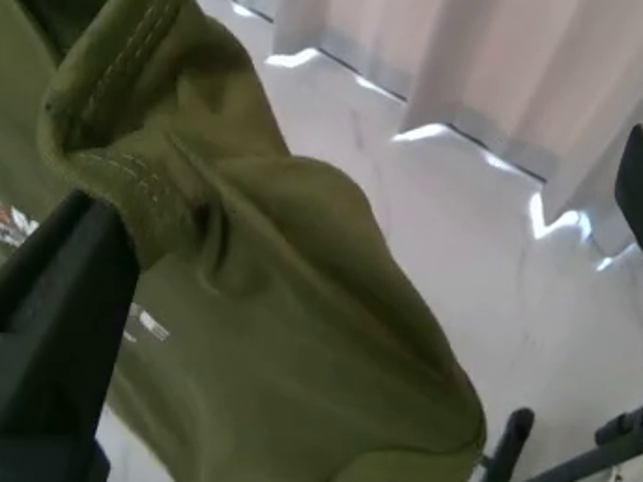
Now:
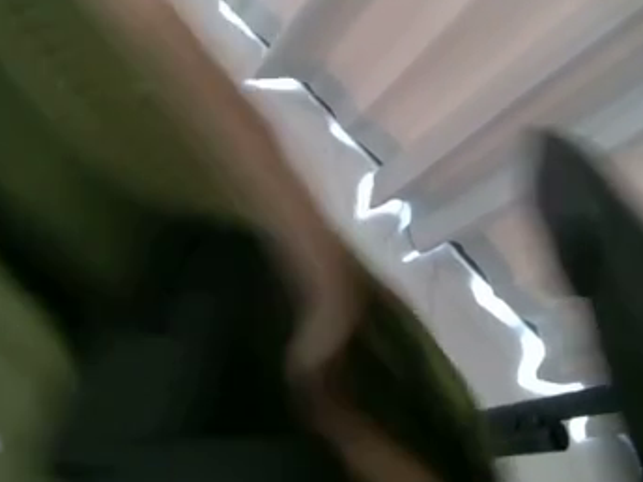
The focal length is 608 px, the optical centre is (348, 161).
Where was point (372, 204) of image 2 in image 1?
[547, 221]
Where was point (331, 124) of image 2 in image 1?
[486, 155]
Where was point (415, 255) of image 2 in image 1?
[608, 261]
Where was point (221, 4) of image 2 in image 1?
[356, 77]
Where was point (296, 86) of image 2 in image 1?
[441, 130]
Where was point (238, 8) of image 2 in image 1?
[370, 75]
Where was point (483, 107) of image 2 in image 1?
[631, 93]
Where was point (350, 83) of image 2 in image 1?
[491, 111]
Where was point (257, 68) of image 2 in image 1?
[400, 123]
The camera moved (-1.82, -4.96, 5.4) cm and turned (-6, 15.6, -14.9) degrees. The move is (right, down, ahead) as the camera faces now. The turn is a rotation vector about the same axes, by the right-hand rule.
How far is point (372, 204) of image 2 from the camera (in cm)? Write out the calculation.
Same point in image 1: (547, 221)
Lens distortion: small
Without the rotation = (547, 221) rotated by (6, -15.6, 14.9) degrees = (363, 182)
Disparity in y = 182 - 204 = -22 px
Pixels from centre = 182 - 161 = 21 px
Depth = (focal length × move down - pixels from centre × move ahead) / disparity = (608 × (-4.96) - 21 × 5.4) / (-22) = (-3015.68 - 113.4) / (-22) = -3129.08 / (-22) = 142.2 cm
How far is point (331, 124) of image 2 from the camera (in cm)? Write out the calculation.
Same point in image 1: (486, 155)
Lens distortion: small
Without the rotation = (486, 155) rotated by (6, -15.6, 14.9) degrees = (325, 106)
Disparity in y = 106 - 124 = -18 px
Pixels from centre = 106 - 161 = -55 px
Depth = (focal length × move down - pixels from centre × move ahead) / disparity = (608 × (-4.96) - (-55) × 5.4) / (-18) = (-3015.68 - (-297)) / (-18) = -2718.68 / (-18) = 151.0 cm
